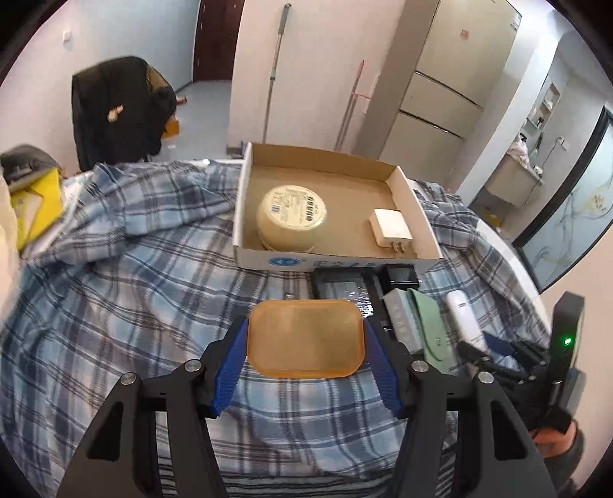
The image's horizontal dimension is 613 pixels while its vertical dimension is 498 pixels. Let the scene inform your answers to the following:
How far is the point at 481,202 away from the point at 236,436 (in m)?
2.869

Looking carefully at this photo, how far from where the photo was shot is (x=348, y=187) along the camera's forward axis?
1.131 ft

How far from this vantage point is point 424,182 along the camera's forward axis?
1.405 ft

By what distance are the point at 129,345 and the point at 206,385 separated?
15.3cm

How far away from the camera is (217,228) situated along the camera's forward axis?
0.258 meters

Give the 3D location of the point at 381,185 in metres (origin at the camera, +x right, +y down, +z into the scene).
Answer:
(0.127, -0.122, 0.369)

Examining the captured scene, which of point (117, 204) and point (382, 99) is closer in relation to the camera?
point (117, 204)

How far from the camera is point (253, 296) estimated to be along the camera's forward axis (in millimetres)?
221

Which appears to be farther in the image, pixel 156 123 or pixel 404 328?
pixel 156 123

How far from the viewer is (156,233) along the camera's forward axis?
0.236m

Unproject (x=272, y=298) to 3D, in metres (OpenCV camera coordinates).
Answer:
(-0.033, 0.038, 0.223)

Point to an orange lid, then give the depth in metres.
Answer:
[305, 338], 0.110 metres

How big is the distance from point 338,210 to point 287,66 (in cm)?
138.0

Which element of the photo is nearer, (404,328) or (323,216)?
(404,328)

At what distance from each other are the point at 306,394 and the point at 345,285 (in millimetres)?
120

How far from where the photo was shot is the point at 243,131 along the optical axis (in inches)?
58.09

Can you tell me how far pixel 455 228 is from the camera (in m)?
0.318

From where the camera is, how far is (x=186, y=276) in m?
0.217
